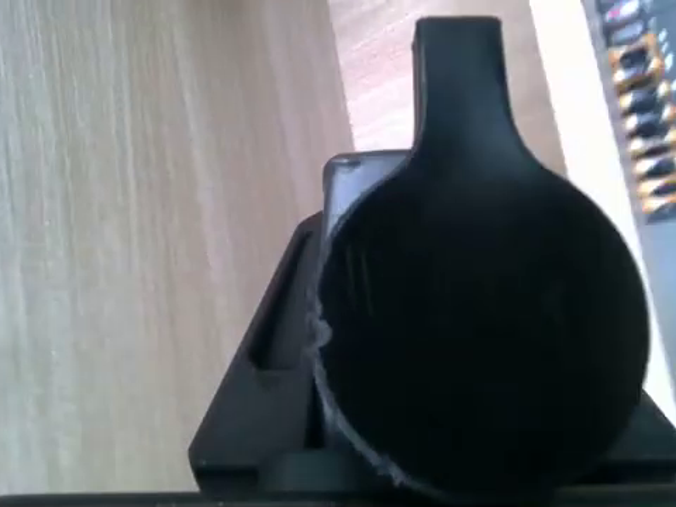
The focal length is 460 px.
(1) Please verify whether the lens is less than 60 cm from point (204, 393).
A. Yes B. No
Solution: A. Yes
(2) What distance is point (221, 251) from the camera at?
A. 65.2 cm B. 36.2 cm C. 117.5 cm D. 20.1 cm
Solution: B. 36.2 cm
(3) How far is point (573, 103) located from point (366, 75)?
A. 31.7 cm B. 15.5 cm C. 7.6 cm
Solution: A. 31.7 cm
